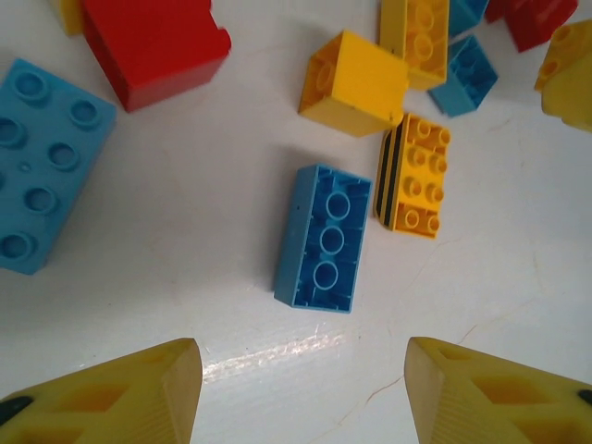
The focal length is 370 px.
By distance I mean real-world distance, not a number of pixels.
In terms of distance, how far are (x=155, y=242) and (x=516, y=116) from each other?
260 millimetres

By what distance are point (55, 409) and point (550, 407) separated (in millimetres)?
83

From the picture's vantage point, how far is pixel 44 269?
0.134m

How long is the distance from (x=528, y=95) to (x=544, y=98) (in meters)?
0.115

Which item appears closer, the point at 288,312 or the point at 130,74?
the point at 130,74

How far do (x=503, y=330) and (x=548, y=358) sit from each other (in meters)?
0.063

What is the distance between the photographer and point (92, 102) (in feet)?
0.395

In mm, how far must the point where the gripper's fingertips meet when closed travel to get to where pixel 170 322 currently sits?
83

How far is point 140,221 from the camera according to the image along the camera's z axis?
149 millimetres

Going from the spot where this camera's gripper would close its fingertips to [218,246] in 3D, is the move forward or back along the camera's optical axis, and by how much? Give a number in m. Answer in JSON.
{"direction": "forward", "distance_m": 0.070}

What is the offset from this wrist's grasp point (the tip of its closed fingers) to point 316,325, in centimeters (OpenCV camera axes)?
(0.9, 1.8, 9.4)

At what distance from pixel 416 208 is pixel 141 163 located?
137mm

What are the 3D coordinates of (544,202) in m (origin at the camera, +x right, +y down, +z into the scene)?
(0.192, -0.015, 0.279)

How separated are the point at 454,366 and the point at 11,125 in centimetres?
14.1

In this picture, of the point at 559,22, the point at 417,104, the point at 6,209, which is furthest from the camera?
the point at 559,22

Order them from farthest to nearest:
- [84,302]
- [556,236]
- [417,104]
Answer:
1. [556,236]
2. [417,104]
3. [84,302]

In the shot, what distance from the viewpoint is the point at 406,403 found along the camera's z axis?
216 mm

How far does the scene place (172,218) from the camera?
0.508 ft

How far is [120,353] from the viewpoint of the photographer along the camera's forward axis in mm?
146

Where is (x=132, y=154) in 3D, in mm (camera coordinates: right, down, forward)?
(-67, -27, 147)

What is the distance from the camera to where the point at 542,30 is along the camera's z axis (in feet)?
0.806

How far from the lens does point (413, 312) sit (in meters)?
0.218

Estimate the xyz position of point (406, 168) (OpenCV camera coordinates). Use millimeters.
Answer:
(57, -27, 190)

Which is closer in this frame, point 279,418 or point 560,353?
point 279,418

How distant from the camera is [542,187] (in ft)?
0.911

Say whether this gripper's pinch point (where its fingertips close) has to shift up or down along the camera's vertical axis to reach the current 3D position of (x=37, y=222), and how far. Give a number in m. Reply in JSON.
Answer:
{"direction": "up", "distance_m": 0.035}

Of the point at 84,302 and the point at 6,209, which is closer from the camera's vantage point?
the point at 6,209
